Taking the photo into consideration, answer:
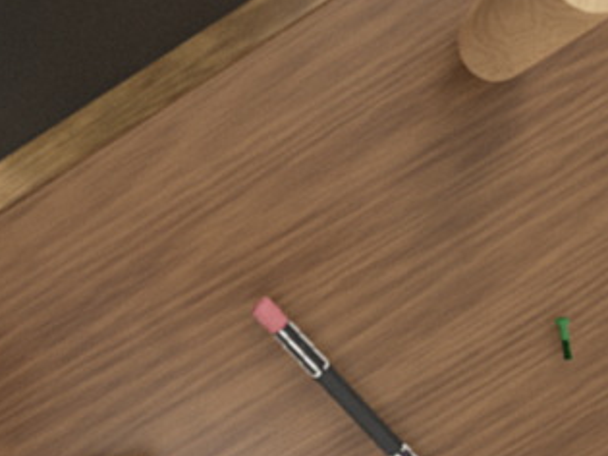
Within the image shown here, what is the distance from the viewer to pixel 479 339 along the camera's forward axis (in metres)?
0.191

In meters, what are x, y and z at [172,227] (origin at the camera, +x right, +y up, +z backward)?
(-0.049, 0.000, -0.185)

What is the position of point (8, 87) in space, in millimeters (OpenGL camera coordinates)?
(-404, 189, -698)

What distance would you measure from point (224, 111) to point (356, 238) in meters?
0.067

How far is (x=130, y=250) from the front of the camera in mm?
184

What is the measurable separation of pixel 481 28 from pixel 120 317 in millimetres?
162

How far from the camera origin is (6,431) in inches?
7.18

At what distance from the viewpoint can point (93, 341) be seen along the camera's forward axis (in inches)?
7.24

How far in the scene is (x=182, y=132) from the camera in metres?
0.185

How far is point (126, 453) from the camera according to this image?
185 mm

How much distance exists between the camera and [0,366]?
18.2 centimetres

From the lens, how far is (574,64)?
192 mm
